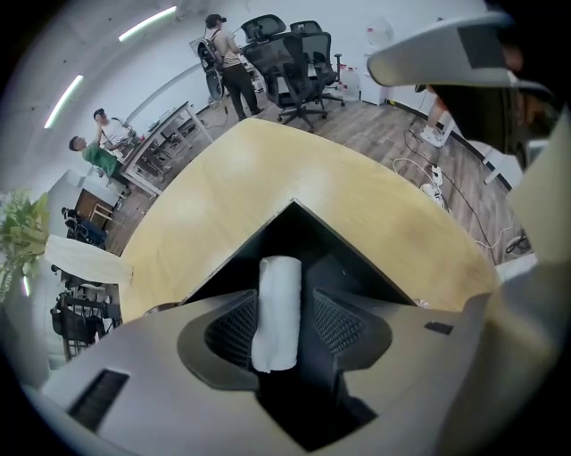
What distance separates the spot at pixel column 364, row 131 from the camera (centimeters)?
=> 120.1 centimeters.
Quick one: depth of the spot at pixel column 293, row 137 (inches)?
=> 8.0 inches.
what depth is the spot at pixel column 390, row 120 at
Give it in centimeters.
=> 120.7 centimeters.
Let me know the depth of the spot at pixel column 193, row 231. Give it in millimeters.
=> 186 millimeters.
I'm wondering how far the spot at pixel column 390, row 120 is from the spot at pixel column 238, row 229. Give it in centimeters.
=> 226.4 centimeters.
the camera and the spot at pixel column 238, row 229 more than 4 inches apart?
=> Yep.
